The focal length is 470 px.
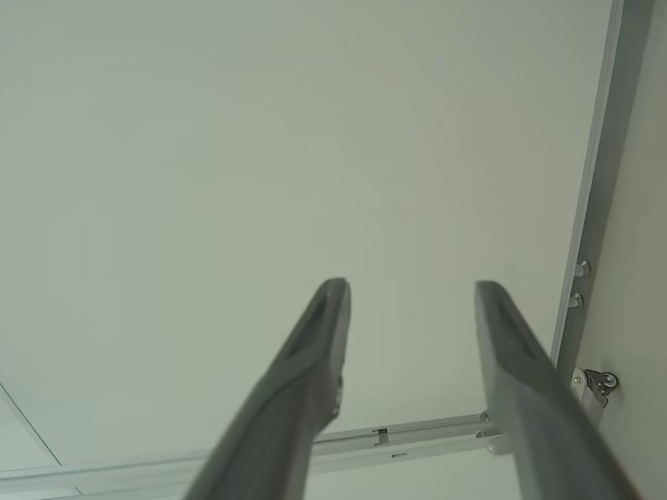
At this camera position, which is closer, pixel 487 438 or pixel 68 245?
pixel 68 245

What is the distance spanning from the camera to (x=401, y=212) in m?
0.819

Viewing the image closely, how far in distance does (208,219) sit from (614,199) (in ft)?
2.405

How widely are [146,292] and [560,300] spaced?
0.811m

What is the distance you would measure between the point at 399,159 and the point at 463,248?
0.712ft

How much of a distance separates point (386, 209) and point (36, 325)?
694 millimetres

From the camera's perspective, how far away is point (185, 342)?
963 mm

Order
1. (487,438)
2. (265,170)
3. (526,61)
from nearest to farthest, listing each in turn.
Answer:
(526,61), (265,170), (487,438)

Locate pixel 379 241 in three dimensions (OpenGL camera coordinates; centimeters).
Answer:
(8.5, 1.5, -85.0)

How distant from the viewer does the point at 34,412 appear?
1061 mm

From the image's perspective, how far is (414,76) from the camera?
701mm

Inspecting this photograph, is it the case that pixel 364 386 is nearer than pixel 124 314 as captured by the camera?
No

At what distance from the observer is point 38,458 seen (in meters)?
1.133

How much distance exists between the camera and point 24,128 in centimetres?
75.0

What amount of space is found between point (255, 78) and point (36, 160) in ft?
1.204

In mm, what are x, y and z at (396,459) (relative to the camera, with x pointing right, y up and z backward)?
(135, -454, -992)

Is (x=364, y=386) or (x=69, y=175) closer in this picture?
(x=69, y=175)

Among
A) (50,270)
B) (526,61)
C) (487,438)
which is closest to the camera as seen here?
(526,61)

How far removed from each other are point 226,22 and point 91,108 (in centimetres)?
24.1

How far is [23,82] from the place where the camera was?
71.6 cm

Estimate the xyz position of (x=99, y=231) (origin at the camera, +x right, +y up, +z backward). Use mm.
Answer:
(-391, 30, -838)

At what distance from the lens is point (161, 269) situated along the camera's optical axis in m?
0.877

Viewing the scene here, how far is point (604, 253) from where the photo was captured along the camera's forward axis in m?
0.863
